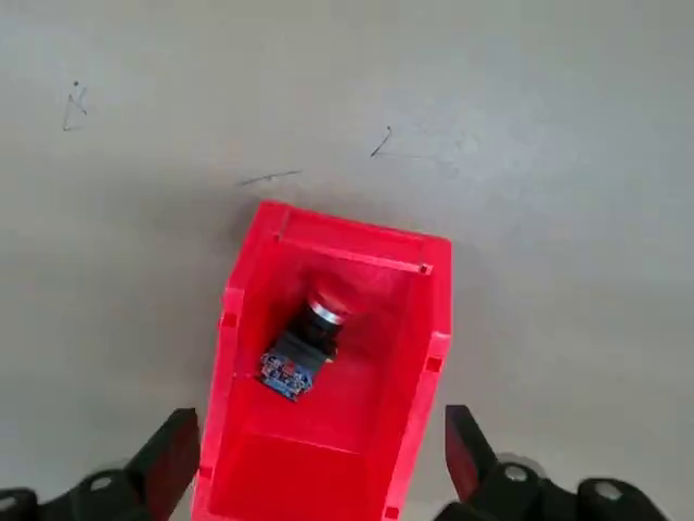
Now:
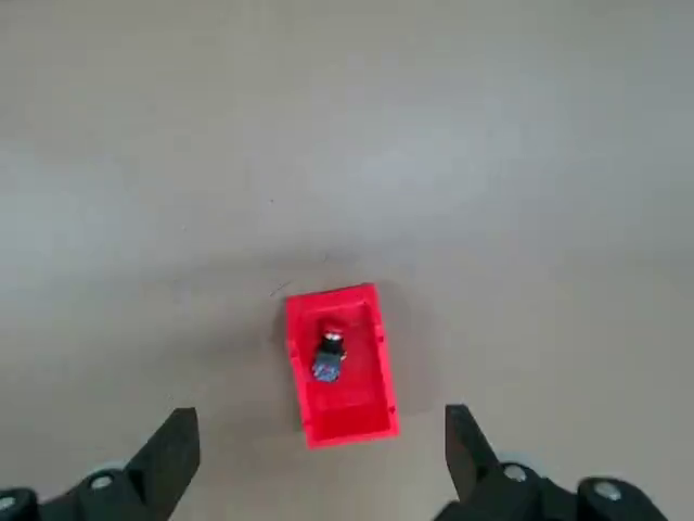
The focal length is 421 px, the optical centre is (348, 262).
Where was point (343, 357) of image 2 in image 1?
[330, 358]
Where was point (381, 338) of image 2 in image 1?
[436, 361]
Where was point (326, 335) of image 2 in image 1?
[313, 306]
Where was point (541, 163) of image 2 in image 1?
out of view
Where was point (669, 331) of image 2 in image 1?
out of view
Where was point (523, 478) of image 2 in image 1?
on the gripper
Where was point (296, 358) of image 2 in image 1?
[231, 330]
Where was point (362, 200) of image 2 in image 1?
[496, 55]
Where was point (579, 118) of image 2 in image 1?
out of view
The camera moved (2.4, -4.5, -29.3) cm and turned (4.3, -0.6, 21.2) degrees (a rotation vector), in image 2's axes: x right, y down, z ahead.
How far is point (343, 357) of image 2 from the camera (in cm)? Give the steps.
Match in image 1: (330, 358)
Lens distortion: small
Without the rotation = (330, 358) rotated by (-4.3, 0.6, -21.2) degrees = (377, 390)
Parallax in x = 377 - 343 = 34 px
Pixels from centre = 377 - 348 = 29 px
Depth = (focal length * move right - pixels from centre * move ahead) / parallax = (421 * 2.4 - 29 * (-29.3)) / 34 = (1010.4 - (-849.7)) / 34 = 1860.1 / 34 = 54.7 cm
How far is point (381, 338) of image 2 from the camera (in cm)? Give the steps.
Match in image 1: (436, 361)
Lens distortion: small
Without the rotation = (436, 361) rotated by (-4.3, 0.6, -21.2) degrees = (478, 354)
Parallax in x = 478 - 381 = 97 px
Pixels from centre = 478 - 348 = 130 px
Depth = (focal length * move right - pixels from centre * move ahead) / parallax = (421 * 2.4 - 130 * (-29.3)) / 97 = (1010.4 - (-3809)) / 97 = 4819.4 / 97 = 49.7 cm
